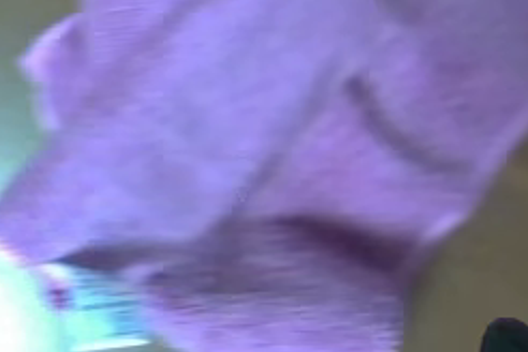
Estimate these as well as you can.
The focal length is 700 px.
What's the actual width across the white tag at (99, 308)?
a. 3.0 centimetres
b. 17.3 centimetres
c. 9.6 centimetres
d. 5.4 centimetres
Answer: a
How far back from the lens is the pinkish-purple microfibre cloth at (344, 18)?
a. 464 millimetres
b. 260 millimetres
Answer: b
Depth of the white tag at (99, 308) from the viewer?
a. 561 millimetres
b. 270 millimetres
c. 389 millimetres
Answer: b
